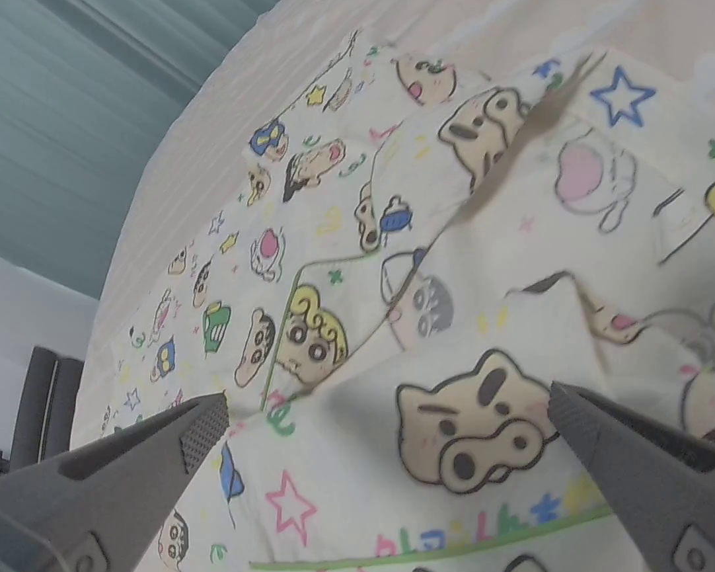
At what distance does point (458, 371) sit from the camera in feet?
0.34

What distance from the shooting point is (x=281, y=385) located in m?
0.17

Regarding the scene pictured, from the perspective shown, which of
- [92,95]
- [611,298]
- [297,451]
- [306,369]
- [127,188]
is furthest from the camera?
[127,188]

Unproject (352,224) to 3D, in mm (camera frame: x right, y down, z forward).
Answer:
(-3, -36, 199)

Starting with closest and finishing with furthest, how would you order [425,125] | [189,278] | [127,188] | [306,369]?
[425,125]
[306,369]
[189,278]
[127,188]

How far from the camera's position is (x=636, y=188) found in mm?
98

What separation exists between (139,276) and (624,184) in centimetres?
65.1

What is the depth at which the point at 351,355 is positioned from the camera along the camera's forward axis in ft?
0.55

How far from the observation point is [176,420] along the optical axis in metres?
0.07

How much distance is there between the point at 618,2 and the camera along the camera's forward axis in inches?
4.44

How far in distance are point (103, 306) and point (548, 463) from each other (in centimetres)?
96.6

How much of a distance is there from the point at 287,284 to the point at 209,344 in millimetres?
105

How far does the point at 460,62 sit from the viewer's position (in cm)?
18.0

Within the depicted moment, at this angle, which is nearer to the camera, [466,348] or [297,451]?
[466,348]

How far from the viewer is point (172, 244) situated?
0.47 metres

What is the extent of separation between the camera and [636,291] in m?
0.09

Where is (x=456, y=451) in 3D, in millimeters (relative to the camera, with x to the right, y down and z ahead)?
(29, 50, 97)

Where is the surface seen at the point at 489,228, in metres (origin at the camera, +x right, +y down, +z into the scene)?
(0.057, -0.024, 0.138)

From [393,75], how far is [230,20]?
1.41 meters

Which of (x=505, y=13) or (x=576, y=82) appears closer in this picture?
(x=576, y=82)

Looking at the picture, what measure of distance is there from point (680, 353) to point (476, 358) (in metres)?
0.06

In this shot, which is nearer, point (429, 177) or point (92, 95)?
point (429, 177)

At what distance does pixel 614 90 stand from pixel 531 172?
5.2 cm
